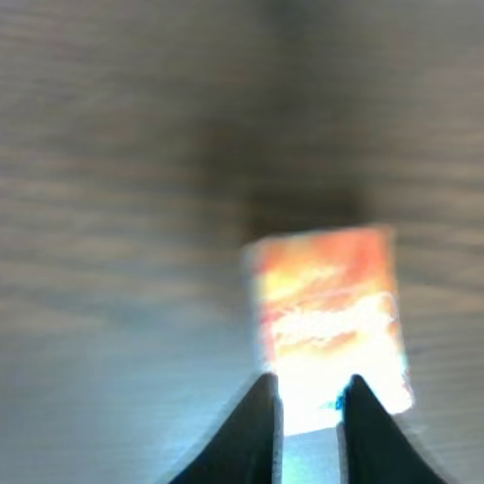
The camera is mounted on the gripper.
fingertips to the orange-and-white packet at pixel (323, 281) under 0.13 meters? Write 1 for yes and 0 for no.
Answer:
1
